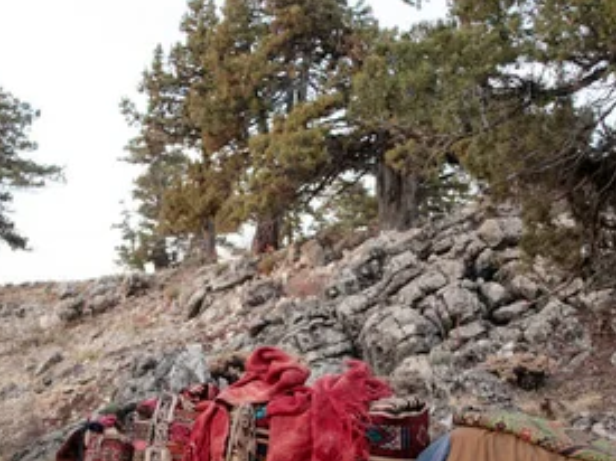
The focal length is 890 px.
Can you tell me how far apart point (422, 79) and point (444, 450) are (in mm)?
6923

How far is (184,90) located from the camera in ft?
82.7

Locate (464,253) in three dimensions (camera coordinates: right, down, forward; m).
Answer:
(2.75, 0.43, 15.82)

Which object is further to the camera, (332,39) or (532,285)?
(332,39)

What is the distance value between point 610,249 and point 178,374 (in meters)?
6.55

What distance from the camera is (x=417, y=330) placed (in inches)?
518

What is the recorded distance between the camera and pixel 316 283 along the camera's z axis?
18710 millimetres

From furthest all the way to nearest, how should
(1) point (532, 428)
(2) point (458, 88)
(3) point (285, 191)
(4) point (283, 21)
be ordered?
(4) point (283, 21)
(3) point (285, 191)
(2) point (458, 88)
(1) point (532, 428)

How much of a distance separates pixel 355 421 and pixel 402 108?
6926mm

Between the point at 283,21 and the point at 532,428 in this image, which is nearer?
the point at 532,428

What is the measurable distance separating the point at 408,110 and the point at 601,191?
137 inches

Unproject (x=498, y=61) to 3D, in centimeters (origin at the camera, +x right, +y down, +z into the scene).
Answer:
(208, -183, 1005)

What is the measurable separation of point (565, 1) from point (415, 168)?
322cm

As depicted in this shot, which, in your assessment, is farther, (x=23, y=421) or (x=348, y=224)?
(x=348, y=224)

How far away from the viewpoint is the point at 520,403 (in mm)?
9735

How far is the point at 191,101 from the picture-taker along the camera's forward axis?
2345cm

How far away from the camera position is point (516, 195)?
12.5 meters

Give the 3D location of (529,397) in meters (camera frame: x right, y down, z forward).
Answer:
(2.51, 1.90, 10.06)

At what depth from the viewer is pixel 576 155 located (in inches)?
440

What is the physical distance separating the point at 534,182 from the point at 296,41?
12742mm

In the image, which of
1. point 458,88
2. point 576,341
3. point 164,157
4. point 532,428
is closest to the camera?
point 532,428

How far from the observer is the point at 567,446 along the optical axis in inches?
144

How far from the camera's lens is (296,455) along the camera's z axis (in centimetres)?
395
